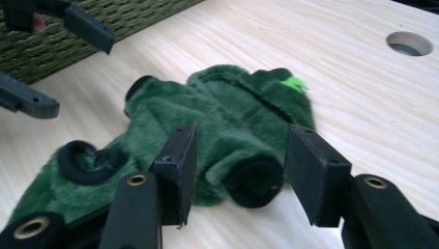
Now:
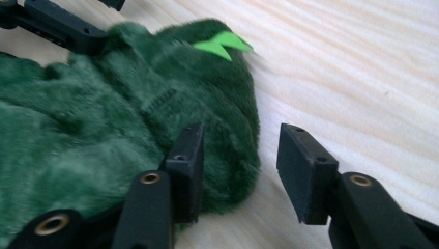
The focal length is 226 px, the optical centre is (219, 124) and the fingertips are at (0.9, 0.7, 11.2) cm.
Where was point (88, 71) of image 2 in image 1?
[207, 92]
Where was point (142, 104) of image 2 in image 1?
[234, 116]
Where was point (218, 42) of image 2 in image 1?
[292, 82]
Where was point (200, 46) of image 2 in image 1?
[284, 83]
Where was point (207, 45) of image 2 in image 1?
[286, 83]
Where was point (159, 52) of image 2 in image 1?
[266, 84]
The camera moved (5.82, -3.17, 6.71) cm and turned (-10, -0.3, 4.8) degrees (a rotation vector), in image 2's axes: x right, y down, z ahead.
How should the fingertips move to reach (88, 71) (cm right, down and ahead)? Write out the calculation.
In image 1: (207, 92)
Lens distortion: small
Corrected for the turn = (207, 92) rotated by (10, 0.3, -4.8) degrees = (203, 52)
Disparity in x = 203 - 88 = 115 px
Pixels from centre = 203 - 219 = -16 px
Depth = (focal length * move right - pixels from centre * move ahead) / disparity = (226 * 5.82 - (-16) * 6.71) / 115 = (1315.32 - (-107.36)) / 115 = 1422.68 / 115 = 12.4 cm
Right of the camera = (x - centre x) * depth / focal length = (88 - 219) * 12.4 / 226 = -7.2 cm
Down from the camera = (y - centre y) * depth / focal length = (71 - 124) * 12.4 / 226 = -2.9 cm
From the fingertips = (right, down, depth) - fingertips = (-7.2, -2.9, 12.4) - (0.9, 0.7, 11.2) = (-8.1, -3.6, 1.2) cm
Is that point where the fingertips would close? no
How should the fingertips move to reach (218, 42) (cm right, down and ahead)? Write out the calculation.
In image 1: (292, 82)
Lens distortion: small
Corrected for the turn = (292, 82) rotated by (10, 0.3, -4.8) degrees = (291, 33)
Disparity in x = 291 - 218 = 73 px
Pixels from centre = 291 - 219 = 72 px
Depth = (focal length * move right - pixels from centre * move ahead) / disparity = (226 * 5.82 - 72 * 6.71) / 73 = (1315.32 - 483.12) / 73 = 832.2 / 73 = 11.4 cm
Right of the camera = (x - centre x) * depth / focal length = (218 - 219) * 11.4 / 226 = -0.1 cm
Down from the camera = (y - centre y) * depth / focal length = (42 - 124) * 11.4 / 226 = -4.1 cm
From the fingertips = (right, down, depth) - fingertips = (-0.1, -4.1, 11.4) - (0.9, 0.7, 11.2) = (-1.0, -4.8, 0.2) cm
Is that point where the fingertips would close? no
